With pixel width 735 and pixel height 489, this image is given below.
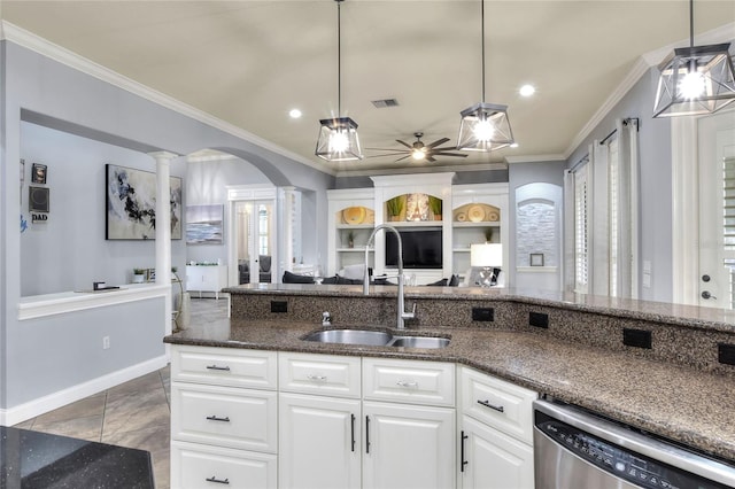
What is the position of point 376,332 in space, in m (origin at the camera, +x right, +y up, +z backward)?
(0.05, -0.48, -2.35)

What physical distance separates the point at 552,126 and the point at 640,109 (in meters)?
1.83

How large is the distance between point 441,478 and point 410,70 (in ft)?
9.71

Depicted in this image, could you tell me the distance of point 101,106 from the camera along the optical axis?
11.4 feet

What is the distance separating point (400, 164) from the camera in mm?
7777

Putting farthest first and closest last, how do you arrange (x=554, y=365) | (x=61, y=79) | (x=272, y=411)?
(x=61, y=79)
(x=272, y=411)
(x=554, y=365)

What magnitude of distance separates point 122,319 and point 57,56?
226 centimetres

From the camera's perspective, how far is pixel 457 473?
1.65m

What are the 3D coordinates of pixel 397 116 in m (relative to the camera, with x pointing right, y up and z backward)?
(0.34, 1.43, -4.76)

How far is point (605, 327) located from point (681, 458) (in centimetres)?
87

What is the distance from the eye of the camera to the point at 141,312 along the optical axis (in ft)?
13.9

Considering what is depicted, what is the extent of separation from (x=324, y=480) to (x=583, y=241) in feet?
16.6

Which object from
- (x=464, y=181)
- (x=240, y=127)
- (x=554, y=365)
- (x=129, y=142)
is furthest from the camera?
(x=464, y=181)

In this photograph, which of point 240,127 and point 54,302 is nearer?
point 54,302

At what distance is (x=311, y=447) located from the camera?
182 centimetres

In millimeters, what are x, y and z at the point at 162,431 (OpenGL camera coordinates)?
(-1422, -1294, -2957)

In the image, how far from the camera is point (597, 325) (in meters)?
1.84

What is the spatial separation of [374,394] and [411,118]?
3.74m

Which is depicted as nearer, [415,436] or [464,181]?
[415,436]

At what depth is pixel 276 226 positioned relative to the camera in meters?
8.09

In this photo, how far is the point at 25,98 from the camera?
2.95 metres

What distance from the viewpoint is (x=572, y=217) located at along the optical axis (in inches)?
239
